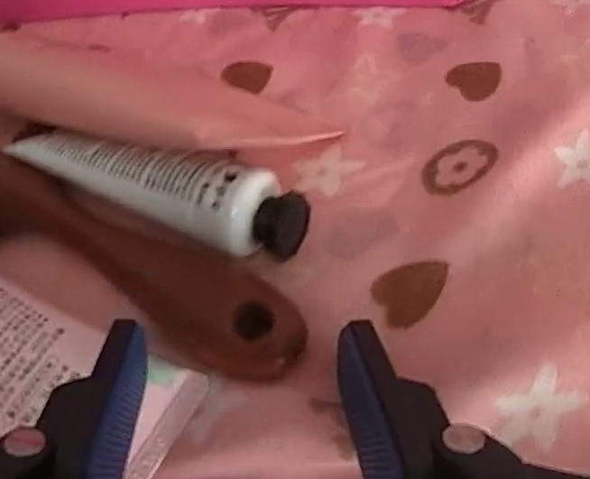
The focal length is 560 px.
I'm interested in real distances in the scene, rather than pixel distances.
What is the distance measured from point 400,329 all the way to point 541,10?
13.2 cm

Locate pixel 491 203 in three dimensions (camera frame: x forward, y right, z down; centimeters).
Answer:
(14.1, 5.2, -0.9)

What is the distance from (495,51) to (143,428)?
0.512 feet

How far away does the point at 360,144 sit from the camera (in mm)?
163

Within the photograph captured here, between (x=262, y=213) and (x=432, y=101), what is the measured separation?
6.9 centimetres

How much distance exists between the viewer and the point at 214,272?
134mm

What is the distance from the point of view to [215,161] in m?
0.140

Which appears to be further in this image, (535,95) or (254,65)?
(254,65)

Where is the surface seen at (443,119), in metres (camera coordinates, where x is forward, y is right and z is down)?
(0.161, 0.045, -0.035)

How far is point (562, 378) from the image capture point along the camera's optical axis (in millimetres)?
110

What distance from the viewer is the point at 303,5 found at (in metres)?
0.208

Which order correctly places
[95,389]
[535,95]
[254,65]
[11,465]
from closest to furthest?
[11,465] < [95,389] < [535,95] < [254,65]

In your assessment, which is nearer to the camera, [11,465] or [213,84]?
[11,465]

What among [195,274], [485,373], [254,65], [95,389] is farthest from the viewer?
[254,65]

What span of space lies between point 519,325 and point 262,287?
0.060 metres

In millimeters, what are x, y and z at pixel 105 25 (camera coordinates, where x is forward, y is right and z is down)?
(232, -87, -99)

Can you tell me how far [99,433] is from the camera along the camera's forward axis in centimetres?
8.2

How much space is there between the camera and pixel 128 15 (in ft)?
0.761

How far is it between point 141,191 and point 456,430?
10.1 cm

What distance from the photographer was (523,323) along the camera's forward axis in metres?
0.118

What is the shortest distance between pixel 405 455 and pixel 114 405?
0.162ft

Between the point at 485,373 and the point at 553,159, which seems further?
the point at 553,159

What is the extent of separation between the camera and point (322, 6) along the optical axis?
20.5 cm
